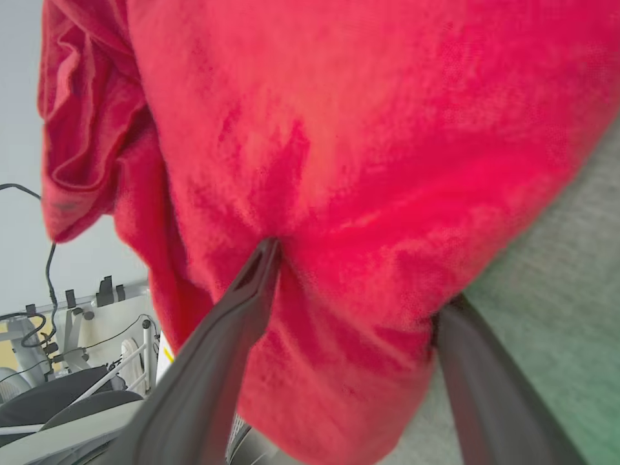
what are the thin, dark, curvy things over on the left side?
cables
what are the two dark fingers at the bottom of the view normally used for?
gripping and picking things up
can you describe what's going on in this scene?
a gripper with two dark, blurry fingers is up against a bunched red cloth, which seems to be pinched between them. the cloth hangs over a dull greenish-grey surface. off to the left there's a pale wall with some cables, metal bars and other equipment.
How far does the camera sit from the red cloth located at (x=345, y=130)? Use m.
0.084 meters
